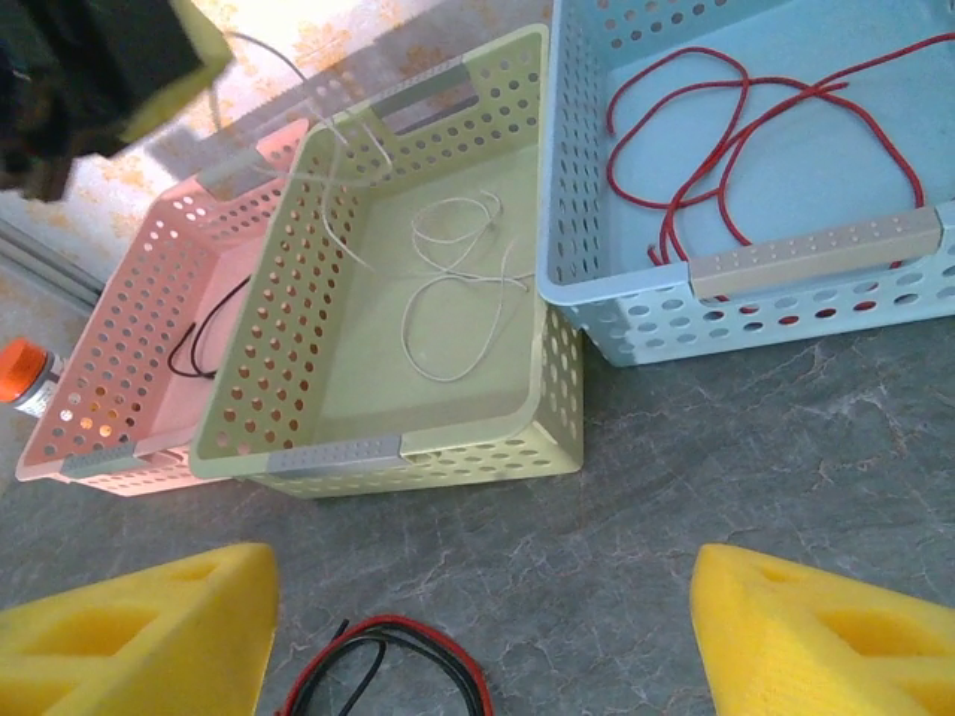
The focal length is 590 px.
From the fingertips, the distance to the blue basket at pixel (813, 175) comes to 31.4 centimetres.
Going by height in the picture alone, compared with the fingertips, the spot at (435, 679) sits lower.
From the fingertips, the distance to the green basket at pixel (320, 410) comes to 33.4 centimetres.
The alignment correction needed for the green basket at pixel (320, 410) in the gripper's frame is 11.4 centimetres left and 14.2 centimetres down.
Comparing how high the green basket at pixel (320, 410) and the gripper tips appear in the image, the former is higher.
